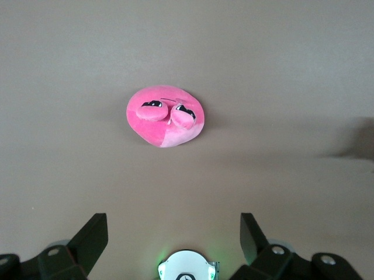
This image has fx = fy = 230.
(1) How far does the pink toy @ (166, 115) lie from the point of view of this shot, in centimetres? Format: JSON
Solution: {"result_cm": 44.3}
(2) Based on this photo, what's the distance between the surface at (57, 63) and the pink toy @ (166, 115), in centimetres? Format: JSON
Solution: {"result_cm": 37.8}
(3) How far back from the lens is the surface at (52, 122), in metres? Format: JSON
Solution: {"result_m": 0.636}
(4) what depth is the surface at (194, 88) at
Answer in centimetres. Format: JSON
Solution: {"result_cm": 59.7}
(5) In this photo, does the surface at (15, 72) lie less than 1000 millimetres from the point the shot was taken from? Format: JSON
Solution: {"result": true}
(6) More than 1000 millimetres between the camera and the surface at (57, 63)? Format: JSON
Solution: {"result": false}
